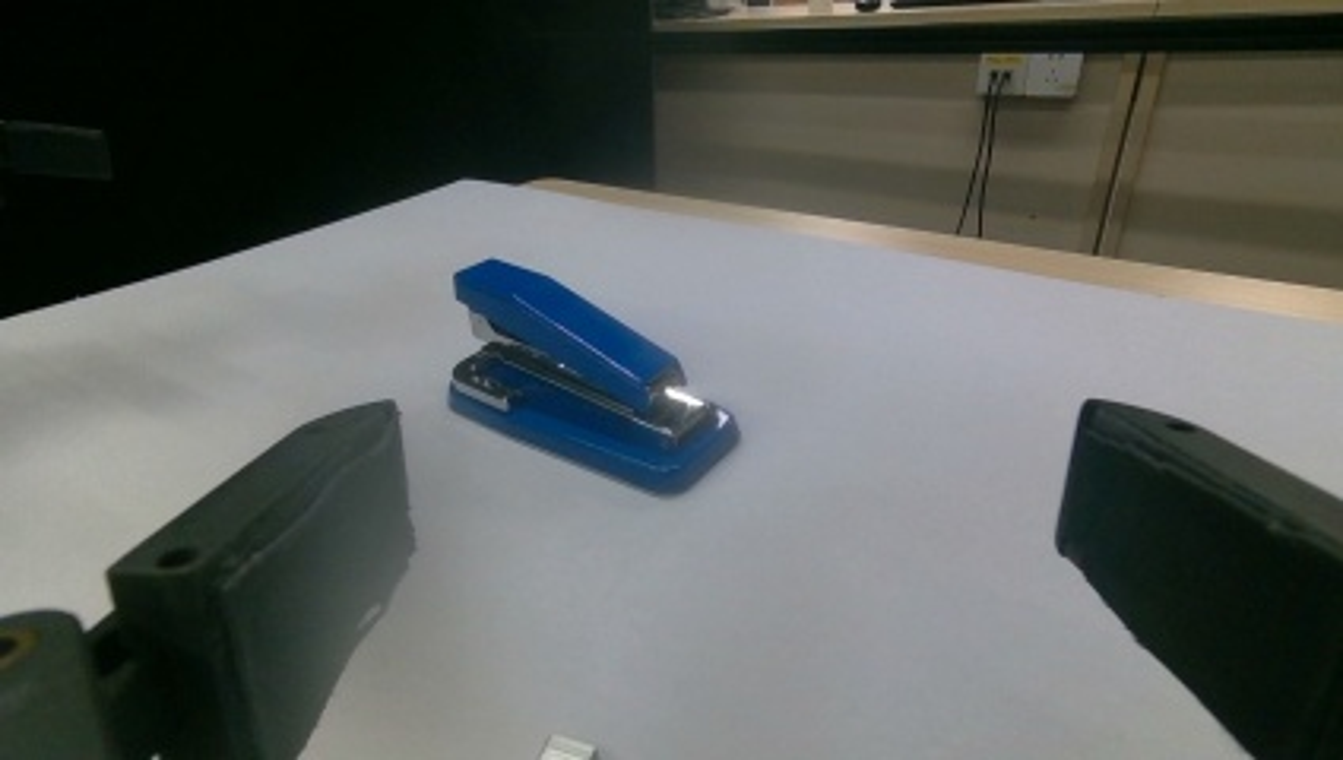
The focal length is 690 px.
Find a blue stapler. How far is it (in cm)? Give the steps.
Location: (571, 384)
Endpoints: (557, 451), (613, 316)
Size in pixels = √((613 - 557)² + (451 - 316)²) = 146 px
Physical size ≈ 5.8 cm
Depth = focal length × physical size / size in pixels = 690 × 5.8 / 146 = 27.4 cm
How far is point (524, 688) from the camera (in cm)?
18.6
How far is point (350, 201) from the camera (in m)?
0.929
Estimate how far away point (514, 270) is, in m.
0.298
